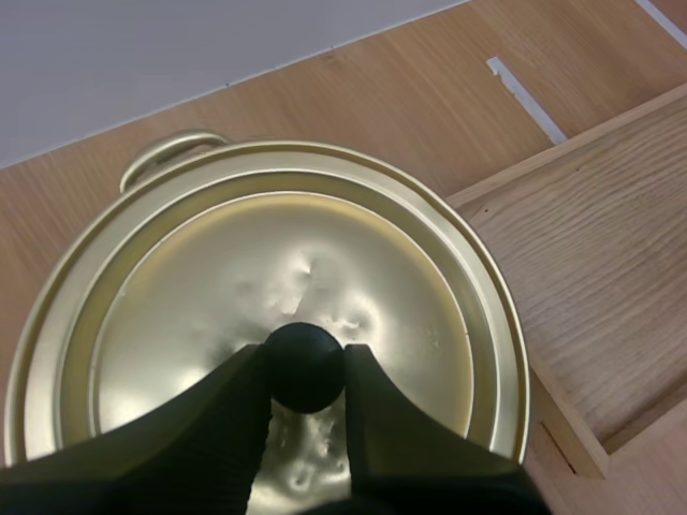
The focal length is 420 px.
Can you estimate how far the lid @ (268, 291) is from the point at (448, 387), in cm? 7.5cm
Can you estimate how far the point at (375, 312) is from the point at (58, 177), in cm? 22.3cm
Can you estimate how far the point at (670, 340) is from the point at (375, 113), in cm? 23.0cm
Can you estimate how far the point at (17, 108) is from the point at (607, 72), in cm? 40.7cm
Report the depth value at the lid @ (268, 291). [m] 0.145m
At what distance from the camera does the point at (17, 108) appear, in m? 0.241m
